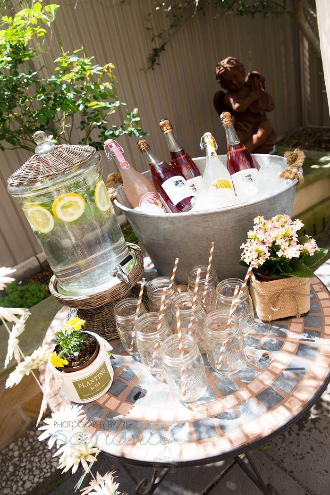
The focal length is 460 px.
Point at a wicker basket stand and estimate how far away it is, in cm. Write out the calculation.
Position in the image: (103, 300)
Edges: (68, 317), (142, 273)
Size in pixels = √((142 − 68)² + (317 − 273)²) = 86 px
Actual size ≈ 20.7 cm
Depth = focal length × actual size / size in pixels = 460 × 20.7 / 86 = 110.7 cm
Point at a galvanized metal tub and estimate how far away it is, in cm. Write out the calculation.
Position in the image: (205, 229)
Edges: (146, 248), (292, 200)
Size in pixels = √((292 − 146)² + (248 − 200)²) = 154 px
Actual size ≈ 36.4 cm
Depth = focal length × actual size / size in pixels = 460 × 36.4 / 154 = 108.7 cm
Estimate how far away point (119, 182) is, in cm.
132.1
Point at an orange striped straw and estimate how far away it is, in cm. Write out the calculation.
Position in the image: (180, 347)
Edges: (177, 304), (183, 396)
Size in pixels = √((183 − 177)² + (396 − 304)²) = 92 px
Actual size ≈ 17.4 cm
Depth = focal length × actual size / size in pixels = 460 × 17.4 / 92 = 87.0 cm
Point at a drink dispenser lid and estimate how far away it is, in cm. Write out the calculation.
Position in the image: (50, 160)
Edges: (7, 181), (90, 146)
Size in pixels = √((90 − 7)² + (181 − 146)²) = 90 px
Actual size ≈ 19.4 cm
Depth = focal length × actual size / size in pixels = 460 × 19.4 / 90 = 99.2 cm
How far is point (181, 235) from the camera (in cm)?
108.2
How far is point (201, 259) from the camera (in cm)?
113.2
